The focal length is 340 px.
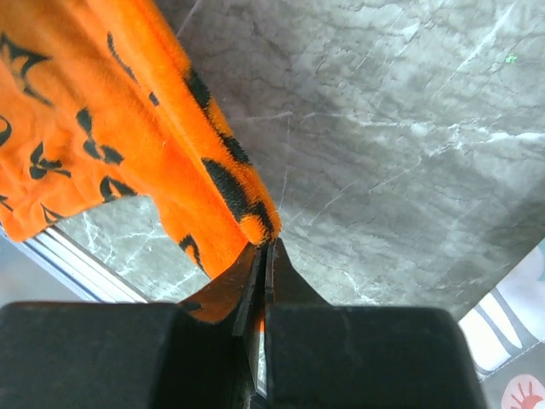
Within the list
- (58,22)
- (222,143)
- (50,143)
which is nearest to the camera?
(222,143)

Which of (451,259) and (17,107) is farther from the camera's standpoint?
(17,107)

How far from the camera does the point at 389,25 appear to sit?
15.6 cm

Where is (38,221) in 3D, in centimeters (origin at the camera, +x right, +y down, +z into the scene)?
(-25.9, 2.0, 35.6)

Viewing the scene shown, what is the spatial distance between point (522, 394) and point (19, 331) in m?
0.195

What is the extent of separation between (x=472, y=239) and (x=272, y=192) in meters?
0.123

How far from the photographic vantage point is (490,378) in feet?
0.542

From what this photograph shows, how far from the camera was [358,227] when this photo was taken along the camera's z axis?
0.212 metres

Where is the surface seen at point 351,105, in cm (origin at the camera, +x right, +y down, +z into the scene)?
(3.9, -5.3, 18.0)

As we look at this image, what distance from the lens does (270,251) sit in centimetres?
12.1

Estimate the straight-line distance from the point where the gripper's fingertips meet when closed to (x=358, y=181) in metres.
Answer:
0.078

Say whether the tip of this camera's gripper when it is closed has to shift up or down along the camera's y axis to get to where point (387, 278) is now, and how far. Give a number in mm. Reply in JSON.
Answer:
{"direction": "down", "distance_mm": 31}

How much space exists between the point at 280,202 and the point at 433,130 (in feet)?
0.343

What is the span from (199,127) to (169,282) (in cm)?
23.6

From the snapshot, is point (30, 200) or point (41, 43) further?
point (30, 200)

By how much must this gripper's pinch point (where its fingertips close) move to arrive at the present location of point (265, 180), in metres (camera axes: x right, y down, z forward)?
(-0.004, -0.034, 0.078)

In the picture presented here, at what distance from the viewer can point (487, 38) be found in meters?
0.143

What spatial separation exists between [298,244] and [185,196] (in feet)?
0.280

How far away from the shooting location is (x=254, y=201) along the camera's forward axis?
5.49 inches

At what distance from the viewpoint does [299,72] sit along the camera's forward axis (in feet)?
0.605

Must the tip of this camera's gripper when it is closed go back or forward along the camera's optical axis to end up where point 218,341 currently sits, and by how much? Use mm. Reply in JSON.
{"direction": "back", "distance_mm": 103}

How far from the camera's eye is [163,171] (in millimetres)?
226

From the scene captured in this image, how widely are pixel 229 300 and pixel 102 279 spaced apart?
0.378m

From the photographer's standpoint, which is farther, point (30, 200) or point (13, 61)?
point (30, 200)

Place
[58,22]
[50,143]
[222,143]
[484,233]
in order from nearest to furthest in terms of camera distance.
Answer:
1. [222,143]
2. [484,233]
3. [58,22]
4. [50,143]

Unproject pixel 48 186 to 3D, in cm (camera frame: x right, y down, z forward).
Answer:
(-22.2, -1.6, 31.9)

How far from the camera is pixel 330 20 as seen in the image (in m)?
0.166
